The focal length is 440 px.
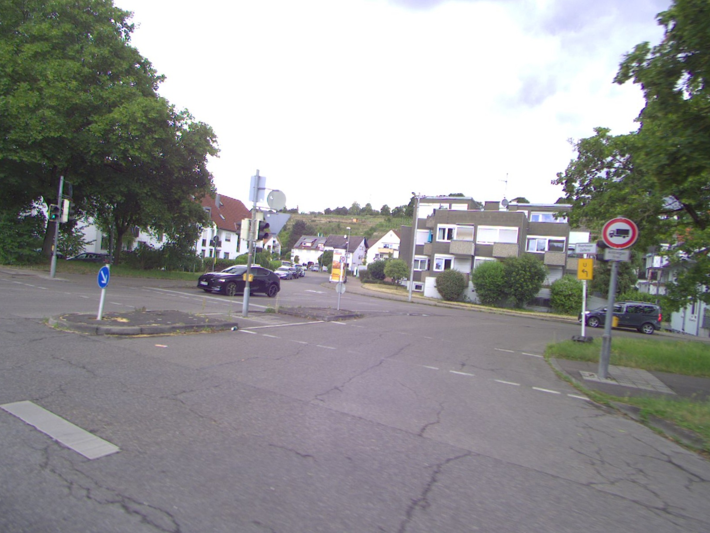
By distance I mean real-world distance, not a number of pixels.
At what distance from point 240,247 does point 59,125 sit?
170 feet

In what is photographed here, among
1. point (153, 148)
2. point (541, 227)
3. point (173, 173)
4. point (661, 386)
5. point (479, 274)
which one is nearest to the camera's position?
point (661, 386)

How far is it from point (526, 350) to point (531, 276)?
24.2 m

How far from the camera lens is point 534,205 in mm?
46329

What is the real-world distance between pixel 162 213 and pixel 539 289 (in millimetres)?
27797

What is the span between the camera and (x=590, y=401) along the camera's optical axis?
7.02 meters

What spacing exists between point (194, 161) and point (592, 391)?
20911 mm

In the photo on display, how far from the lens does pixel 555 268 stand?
4298 cm

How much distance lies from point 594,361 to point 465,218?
31277mm

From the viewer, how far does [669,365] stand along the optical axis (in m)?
10.7

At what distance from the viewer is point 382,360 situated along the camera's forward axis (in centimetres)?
832

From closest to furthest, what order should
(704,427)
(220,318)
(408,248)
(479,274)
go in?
(704,427)
(220,318)
(479,274)
(408,248)

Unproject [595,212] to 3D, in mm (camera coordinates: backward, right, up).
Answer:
(-16644, 8908, 1891)

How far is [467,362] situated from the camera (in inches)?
362

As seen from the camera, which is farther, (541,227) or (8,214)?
(541,227)

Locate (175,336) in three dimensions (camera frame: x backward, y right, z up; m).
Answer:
(-8.26, -3.45, -1.30)

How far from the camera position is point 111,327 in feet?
25.2

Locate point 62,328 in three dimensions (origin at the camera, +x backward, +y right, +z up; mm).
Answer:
(-7485, -5152, -1053)

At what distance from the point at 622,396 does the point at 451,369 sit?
278 centimetres

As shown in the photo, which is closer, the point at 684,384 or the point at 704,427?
the point at 704,427

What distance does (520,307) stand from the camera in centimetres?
3545

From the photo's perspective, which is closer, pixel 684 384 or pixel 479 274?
pixel 684 384

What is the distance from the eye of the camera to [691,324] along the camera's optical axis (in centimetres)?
3726
